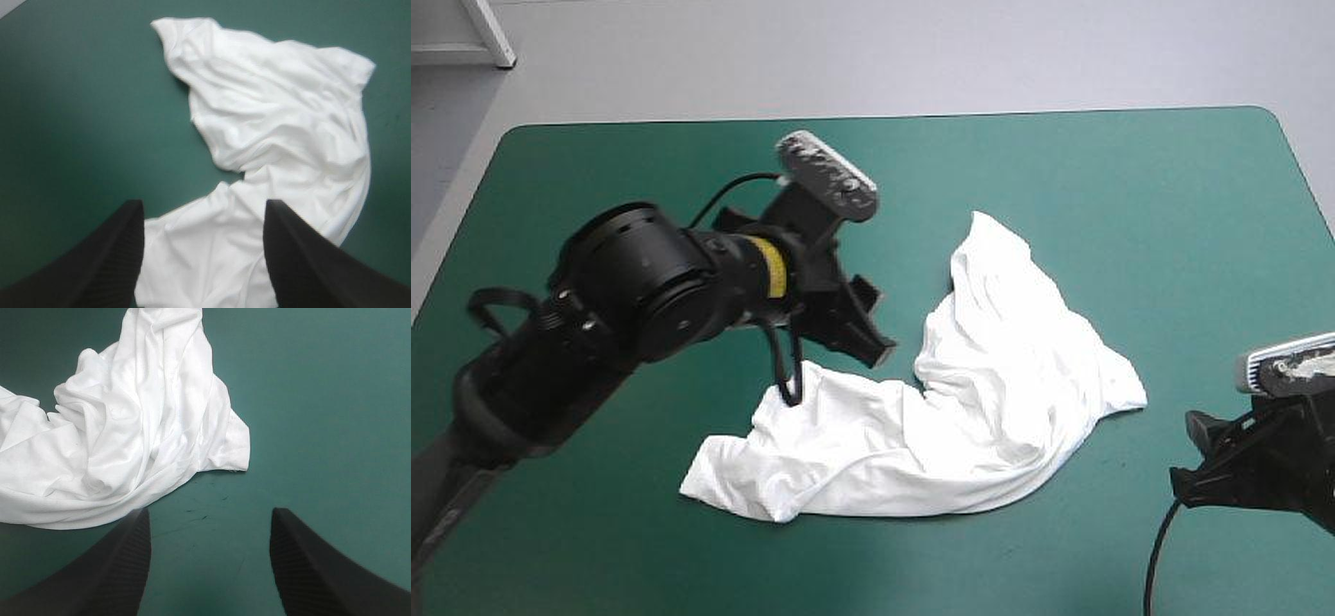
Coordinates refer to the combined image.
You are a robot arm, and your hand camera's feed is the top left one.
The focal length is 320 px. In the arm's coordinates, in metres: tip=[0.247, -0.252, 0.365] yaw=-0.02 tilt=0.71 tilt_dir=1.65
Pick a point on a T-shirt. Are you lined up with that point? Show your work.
T-shirt: pixel (283, 147)
Going straight down, the gripper lands at: (227, 241)
Offset right in the image ≈ 0.078 m
Offset up in the image ≈ 0.114 m
Image right, in the arm's axes = (cos(yaw), sin(yaw)) = (cos(-0.02), sin(-0.02)) = (1.000, -0.020)
Image up, in the arm's axes = (-sin(yaw), cos(yaw)) = (0.020, 1.000)
Move = offset right * image right + offset up * image up = 0.078 * (1.000, -0.020) + 0.114 * (0.020, 1.000) = (0.080, 0.112) m
New position = tip + move = (0.247, -0.252) + (0.080, 0.112) = (0.327, -0.140) m
Length of the move = sqrt(0.080^2 + 0.112^2) = 0.138 m
Lined up (within 0.02 m)? 0.138 >= 0.02, so no
